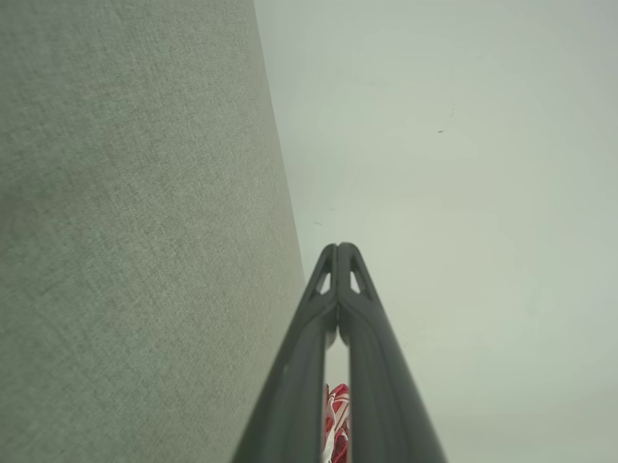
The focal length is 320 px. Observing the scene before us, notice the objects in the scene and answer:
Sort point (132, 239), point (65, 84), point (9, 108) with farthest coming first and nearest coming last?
point (132, 239) → point (65, 84) → point (9, 108)

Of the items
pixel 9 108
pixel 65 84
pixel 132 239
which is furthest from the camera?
pixel 132 239

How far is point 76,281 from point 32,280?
0.061 feet

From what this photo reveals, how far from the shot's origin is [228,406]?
26.4cm

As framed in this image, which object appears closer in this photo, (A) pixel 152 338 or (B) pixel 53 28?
(B) pixel 53 28

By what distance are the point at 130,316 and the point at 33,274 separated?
0.178 ft

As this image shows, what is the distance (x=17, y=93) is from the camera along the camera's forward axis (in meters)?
0.13

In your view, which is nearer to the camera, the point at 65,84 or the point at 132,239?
the point at 65,84

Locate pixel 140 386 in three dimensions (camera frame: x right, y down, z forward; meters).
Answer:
(-0.095, 0.088, 0.177)

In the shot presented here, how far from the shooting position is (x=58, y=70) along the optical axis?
5.65 inches

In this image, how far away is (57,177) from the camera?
0.466ft

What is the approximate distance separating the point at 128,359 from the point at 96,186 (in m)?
0.09

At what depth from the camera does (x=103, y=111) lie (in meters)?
0.17

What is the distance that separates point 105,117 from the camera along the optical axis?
168 mm

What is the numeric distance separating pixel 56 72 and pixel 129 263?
95 millimetres

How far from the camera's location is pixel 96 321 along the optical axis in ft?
0.51

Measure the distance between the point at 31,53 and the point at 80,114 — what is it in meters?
0.03

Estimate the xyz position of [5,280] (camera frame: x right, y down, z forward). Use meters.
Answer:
(-0.114, 0.019, 0.121)

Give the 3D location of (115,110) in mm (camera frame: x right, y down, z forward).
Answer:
(-102, -64, 173)

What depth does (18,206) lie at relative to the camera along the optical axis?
0.13 metres

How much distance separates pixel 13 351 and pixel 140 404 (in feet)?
0.26

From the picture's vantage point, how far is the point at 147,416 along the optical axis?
18.1cm
